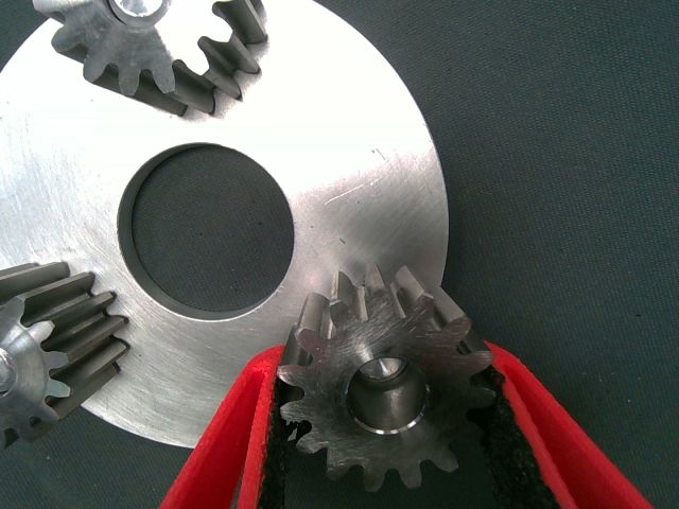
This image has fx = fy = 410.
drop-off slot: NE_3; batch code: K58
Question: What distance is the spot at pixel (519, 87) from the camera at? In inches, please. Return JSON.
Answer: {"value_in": 4.4}

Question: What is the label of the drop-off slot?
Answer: NE_3

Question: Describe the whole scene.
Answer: A round, silver metal plate with a large hole in its middle lies on a dark surface. Two metal gears are on the plate, partly cut off by the top and left edges of the picture. Near the bottom, a third metal gear sits between two red gripper fingers with dark inner pads.

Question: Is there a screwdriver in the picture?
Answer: No, there isn't.

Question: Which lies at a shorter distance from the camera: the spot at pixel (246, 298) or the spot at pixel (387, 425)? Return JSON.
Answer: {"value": "spot at pixel (387, 425)"}

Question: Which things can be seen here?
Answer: A round metal plate with a hole in it, three metal gears, a pair of red gripper fingers and a dark surface.

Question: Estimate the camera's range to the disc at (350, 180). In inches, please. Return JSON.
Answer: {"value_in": 4.4}

